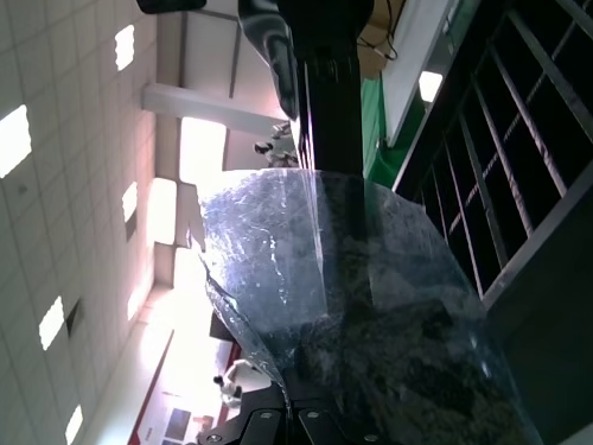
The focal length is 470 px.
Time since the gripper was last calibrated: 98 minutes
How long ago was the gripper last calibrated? 98 minutes ago
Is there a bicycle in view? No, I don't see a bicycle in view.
how far is the spot near [553, 169] from the surface at [106, 387] in real life
Reply in plain English. In the real scene, the surface at [106, 387] and the spot near [553, 169] are separated by 9.53 metres, point to point.
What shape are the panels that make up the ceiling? Rectangular, in a grid
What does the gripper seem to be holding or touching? A clear, shiny plastic-looking item
Check which of the spot near [553, 169] and the surface at [197, 106] is farther from the camera. Reply in plain English. Between the spot near [553, 169] and the surface at [197, 106], the one lying at greater depth is the surface at [197, 106].
